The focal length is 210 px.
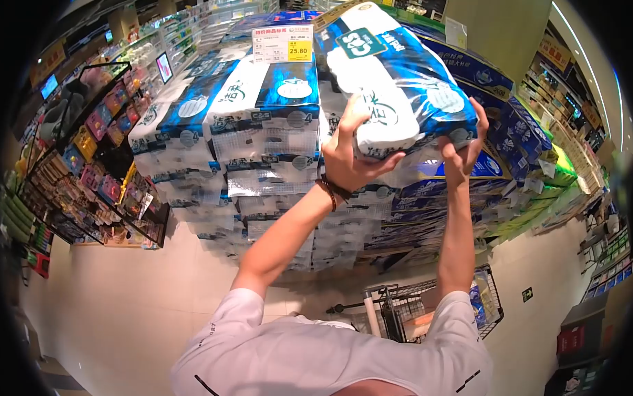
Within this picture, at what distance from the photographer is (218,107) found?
1.078 feet

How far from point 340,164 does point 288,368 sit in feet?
0.947

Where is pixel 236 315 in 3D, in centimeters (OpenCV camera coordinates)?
(-12.3, 17.6, 27.1)

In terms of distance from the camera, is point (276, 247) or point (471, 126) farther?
point (276, 247)

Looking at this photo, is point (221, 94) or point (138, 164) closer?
point (221, 94)

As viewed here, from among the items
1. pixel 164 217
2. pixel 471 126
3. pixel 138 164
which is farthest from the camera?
pixel 164 217

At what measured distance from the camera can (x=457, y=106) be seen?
0.244 meters

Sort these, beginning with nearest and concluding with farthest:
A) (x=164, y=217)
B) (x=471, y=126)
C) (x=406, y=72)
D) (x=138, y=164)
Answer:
(x=471, y=126)
(x=406, y=72)
(x=138, y=164)
(x=164, y=217)

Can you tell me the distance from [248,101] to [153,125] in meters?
0.208

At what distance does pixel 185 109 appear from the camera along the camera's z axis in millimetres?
334

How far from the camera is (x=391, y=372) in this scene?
18.5 centimetres

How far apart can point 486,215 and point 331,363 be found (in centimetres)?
96.6

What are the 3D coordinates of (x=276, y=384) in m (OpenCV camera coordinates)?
(-0.045, 0.202, 0.161)

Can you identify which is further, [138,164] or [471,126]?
[138,164]

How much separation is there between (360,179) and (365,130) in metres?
0.081

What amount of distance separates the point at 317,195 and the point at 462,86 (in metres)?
0.632

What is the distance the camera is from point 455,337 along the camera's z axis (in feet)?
0.787

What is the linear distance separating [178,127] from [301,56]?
12.84 inches

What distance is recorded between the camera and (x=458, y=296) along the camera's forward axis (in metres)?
0.306

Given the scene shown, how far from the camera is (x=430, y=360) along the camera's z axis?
20.0 cm

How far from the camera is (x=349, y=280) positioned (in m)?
1.466

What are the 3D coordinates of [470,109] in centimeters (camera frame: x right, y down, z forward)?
(23.2, -13.8, 23.8)

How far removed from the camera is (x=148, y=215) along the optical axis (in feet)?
4.679
